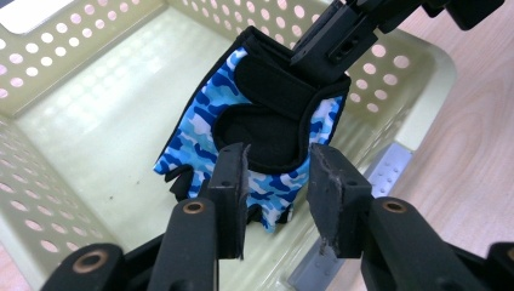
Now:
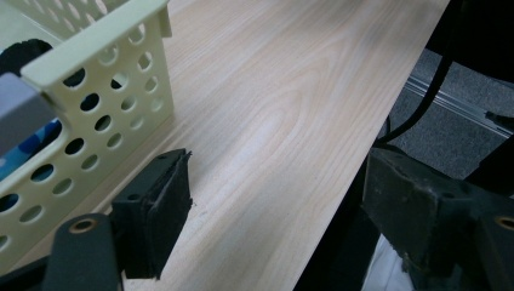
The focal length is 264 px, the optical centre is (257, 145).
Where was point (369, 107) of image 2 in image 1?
out of view
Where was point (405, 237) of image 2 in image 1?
on the gripper
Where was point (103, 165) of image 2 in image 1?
hidden
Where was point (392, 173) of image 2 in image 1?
on the gripper
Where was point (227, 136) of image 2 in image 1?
[422, 154]
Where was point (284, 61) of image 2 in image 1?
[459, 83]
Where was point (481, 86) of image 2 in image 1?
out of view
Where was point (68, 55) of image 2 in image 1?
[415, 128]
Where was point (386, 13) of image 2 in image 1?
out of view
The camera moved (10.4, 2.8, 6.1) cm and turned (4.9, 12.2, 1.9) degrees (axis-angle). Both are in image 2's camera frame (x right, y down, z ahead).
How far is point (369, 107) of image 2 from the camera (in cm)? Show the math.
Match in image 1: out of view, so can't triangulate
Depth ≈ 19.6 cm
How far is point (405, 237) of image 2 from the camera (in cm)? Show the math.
Match in image 1: it moves with the camera, so can't triangulate
Depth ≈ 7.3 cm
